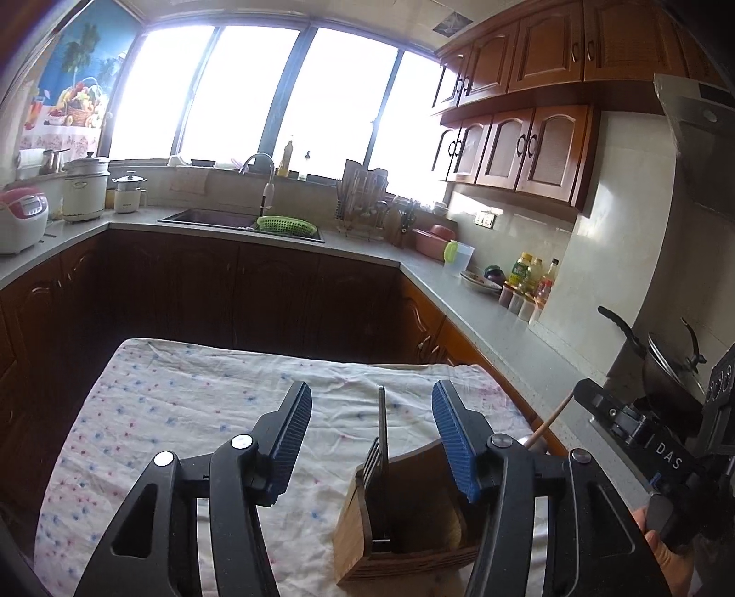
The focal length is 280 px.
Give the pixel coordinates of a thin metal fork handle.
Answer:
[381,422]

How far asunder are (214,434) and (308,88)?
76.08 inches

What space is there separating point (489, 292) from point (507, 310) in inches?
6.11

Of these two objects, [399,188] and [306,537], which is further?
[399,188]

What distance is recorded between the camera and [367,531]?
0.138 metres

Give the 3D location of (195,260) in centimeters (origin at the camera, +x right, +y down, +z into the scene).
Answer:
(-74.4, -22.7, 101.7)

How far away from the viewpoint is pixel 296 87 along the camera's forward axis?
133.8 centimetres

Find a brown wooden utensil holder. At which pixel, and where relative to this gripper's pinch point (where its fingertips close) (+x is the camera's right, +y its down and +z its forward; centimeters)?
[404,519], offset (2.7, 13.5, 5.7)

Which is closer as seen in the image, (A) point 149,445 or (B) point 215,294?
(A) point 149,445

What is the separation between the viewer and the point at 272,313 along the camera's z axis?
3.996 feet

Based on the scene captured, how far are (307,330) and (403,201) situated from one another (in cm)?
89.5

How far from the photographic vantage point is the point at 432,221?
1776mm

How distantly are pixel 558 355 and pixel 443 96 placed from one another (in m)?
1.576

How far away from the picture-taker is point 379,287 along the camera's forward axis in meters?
1.290

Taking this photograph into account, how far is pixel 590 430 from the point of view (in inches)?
16.09

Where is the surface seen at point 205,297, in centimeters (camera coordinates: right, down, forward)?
(-73.6, -7.4, 109.9)

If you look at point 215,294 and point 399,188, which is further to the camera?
point 399,188

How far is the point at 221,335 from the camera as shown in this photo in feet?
3.922

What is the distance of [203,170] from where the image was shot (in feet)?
4.148
